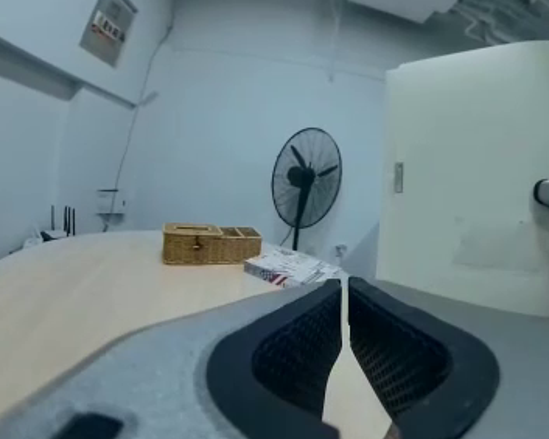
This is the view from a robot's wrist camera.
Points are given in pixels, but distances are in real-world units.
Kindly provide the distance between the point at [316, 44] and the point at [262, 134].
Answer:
1.07 meters
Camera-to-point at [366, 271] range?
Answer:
2.26 meters
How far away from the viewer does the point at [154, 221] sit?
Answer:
2.29 meters
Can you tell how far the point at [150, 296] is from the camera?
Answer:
0.54 meters
